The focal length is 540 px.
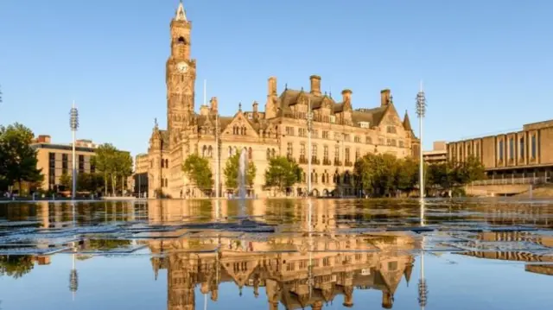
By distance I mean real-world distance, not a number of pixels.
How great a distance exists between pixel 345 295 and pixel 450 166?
78948mm

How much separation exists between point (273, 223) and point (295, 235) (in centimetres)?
421

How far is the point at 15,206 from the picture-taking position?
37031 mm

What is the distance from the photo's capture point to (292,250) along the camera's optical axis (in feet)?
24.1

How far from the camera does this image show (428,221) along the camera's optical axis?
590 inches

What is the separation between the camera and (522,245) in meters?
8.23

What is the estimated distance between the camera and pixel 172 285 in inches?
198

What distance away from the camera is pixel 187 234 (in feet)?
34.0

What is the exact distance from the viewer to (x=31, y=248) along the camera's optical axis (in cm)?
822

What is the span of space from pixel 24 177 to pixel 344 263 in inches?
3005

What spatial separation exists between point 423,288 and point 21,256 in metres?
5.35

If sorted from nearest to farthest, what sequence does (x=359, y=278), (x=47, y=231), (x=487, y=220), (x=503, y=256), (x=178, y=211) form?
(x=359, y=278)
(x=503, y=256)
(x=47, y=231)
(x=487, y=220)
(x=178, y=211)

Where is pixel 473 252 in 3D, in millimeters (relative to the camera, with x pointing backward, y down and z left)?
(-7422, 1335, -2688)

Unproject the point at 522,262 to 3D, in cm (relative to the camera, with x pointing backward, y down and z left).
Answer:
(-653, 129, -296)

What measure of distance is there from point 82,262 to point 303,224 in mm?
7657

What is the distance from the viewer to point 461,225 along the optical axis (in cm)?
1301

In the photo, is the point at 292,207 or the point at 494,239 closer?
the point at 494,239

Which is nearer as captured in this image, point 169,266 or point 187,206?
point 169,266

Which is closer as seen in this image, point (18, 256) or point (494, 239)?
point (18, 256)

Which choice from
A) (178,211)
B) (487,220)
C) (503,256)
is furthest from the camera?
(178,211)

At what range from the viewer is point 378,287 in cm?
496

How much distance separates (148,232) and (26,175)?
69.3m

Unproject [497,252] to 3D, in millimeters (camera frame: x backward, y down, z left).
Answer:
(-7438, 1338, -3025)
